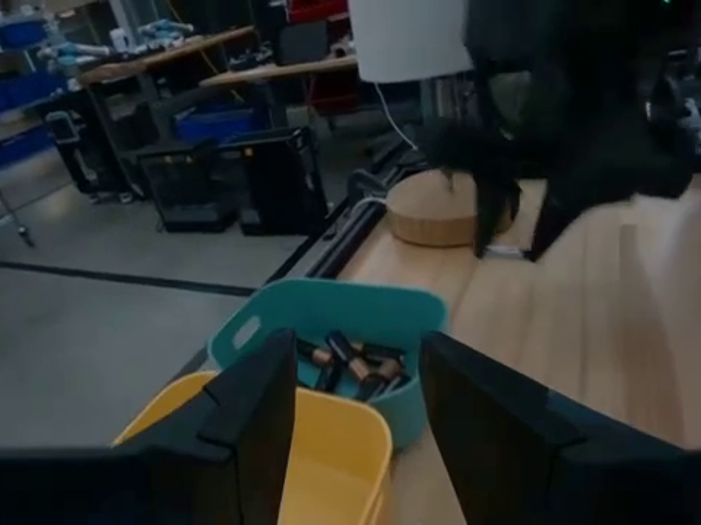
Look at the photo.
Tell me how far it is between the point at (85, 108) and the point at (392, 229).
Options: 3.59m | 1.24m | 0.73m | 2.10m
3.59m
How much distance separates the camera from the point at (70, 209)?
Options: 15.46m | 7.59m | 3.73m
3.73m
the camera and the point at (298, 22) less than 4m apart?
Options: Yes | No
Yes
